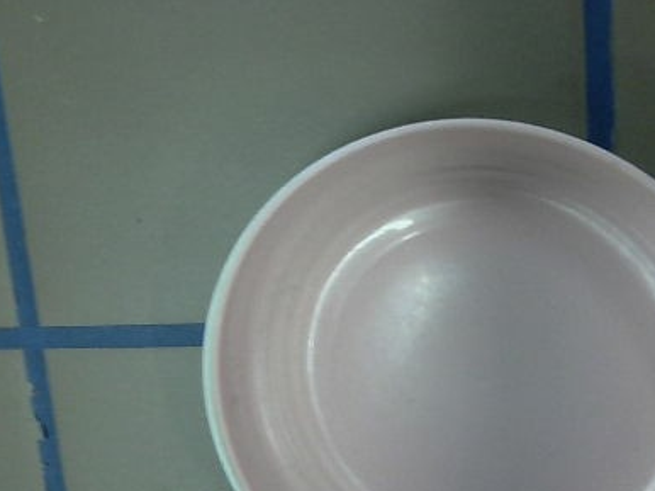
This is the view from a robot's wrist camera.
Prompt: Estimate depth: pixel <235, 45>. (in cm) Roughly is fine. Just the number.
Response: 31

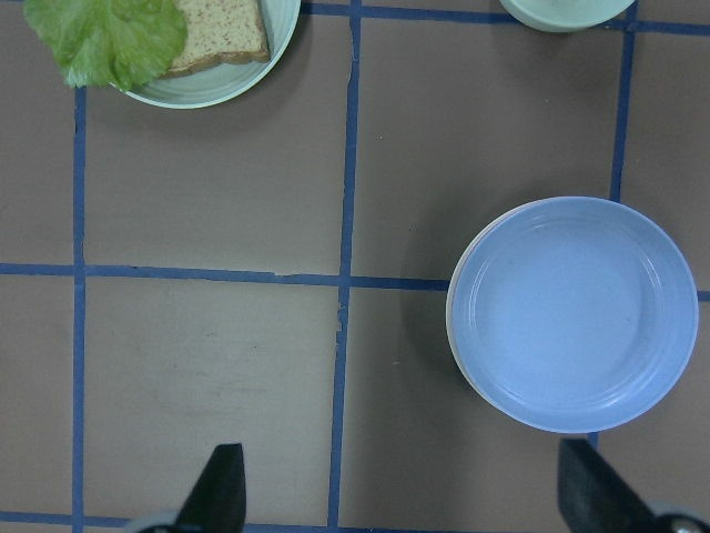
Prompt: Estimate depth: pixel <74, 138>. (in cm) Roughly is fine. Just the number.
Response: 46

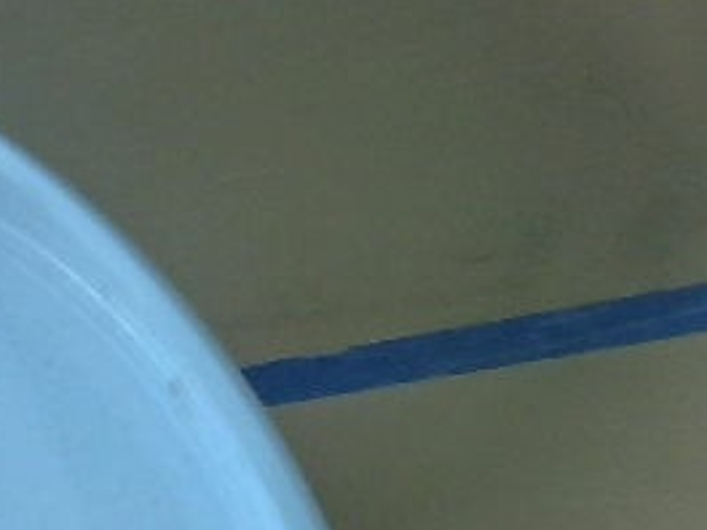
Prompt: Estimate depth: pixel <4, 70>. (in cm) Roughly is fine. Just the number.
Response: 27

